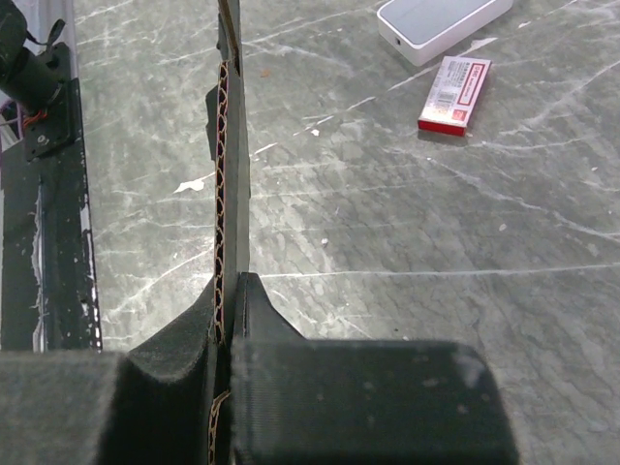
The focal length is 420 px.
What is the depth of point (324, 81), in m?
0.417
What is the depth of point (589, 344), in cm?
26.0
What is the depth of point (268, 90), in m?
0.439
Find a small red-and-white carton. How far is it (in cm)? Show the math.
Pixel: (462, 73)
Edge pixels: (432, 86), (475, 102)
Apparent span = √((475 - 432)² + (102 - 86)²) = 46 px
Real span ≈ 3.7 cm
Depth = focal length · real span / apparent span = 420 · 3.7 / 46 = 33.8 cm
